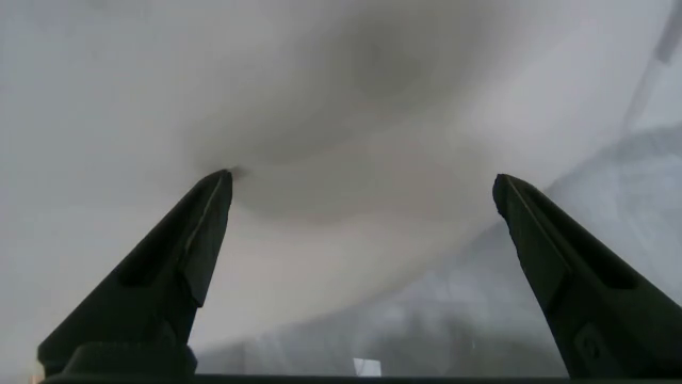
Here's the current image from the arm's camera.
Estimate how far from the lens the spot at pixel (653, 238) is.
44.1 centimeters

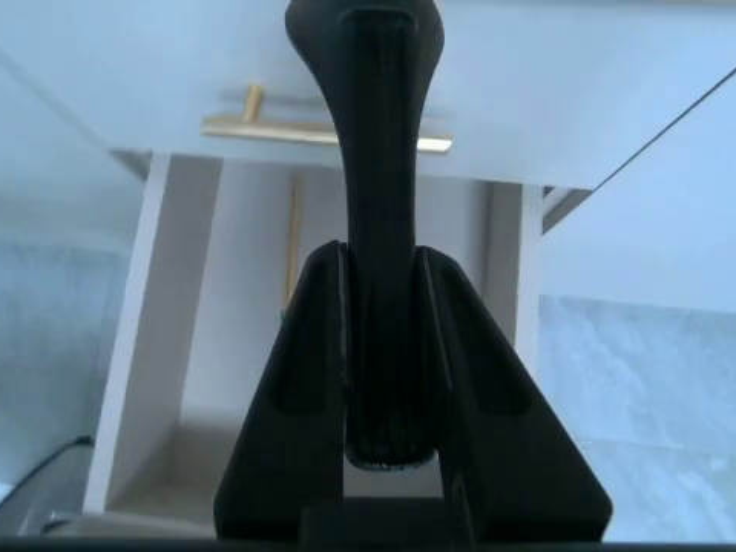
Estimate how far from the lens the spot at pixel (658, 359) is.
82.4 centimeters

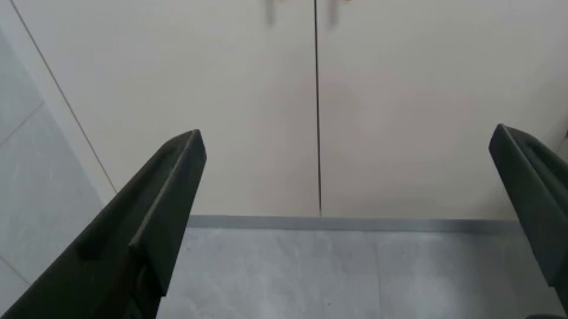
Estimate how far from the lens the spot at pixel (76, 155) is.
65.1 centimeters

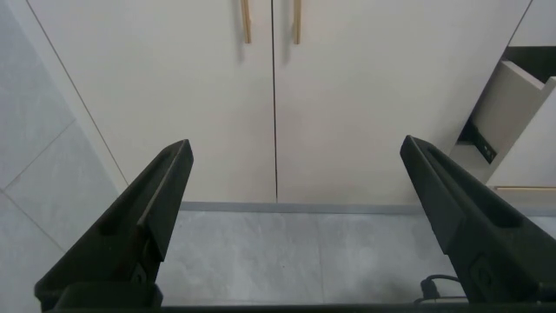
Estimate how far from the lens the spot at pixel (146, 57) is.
45.9 centimeters

